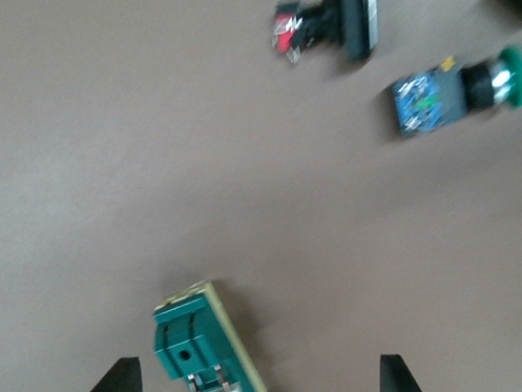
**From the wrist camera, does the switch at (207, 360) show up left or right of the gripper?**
left

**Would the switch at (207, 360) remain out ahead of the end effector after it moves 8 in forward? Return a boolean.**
false

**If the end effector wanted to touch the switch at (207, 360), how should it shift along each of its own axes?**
left by 1.8 in, down by 2.3 in, forward by 4.7 in

